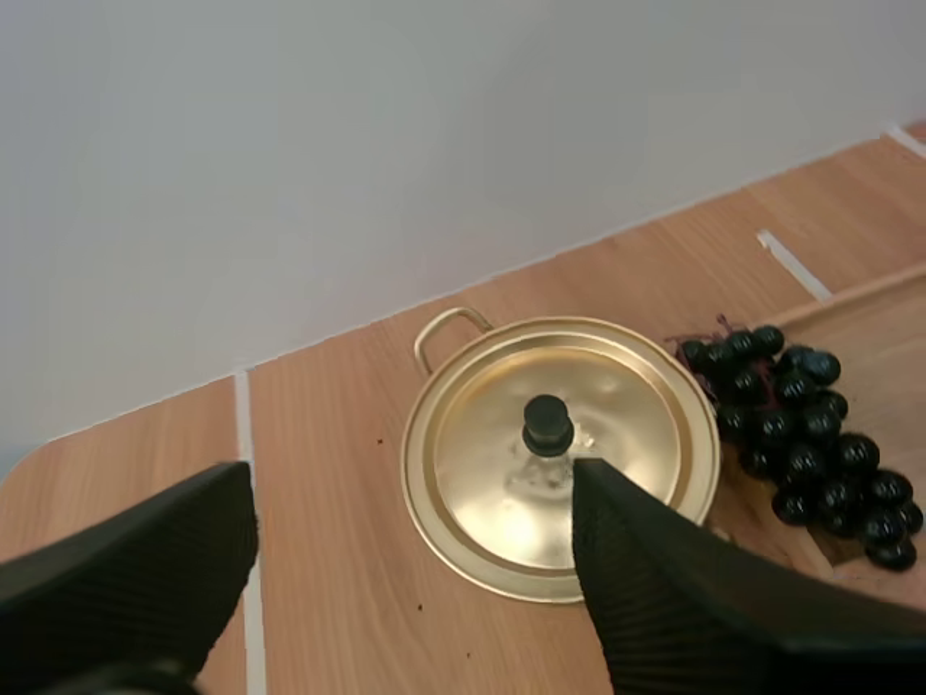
- Tell me the width of the black knob at pixel 547,433 in the real world.
- roughly 2.5 centimeters
- Give me the range from the camera to the black knob at pixel 547,433.
- I'd estimate 28.4 centimeters.
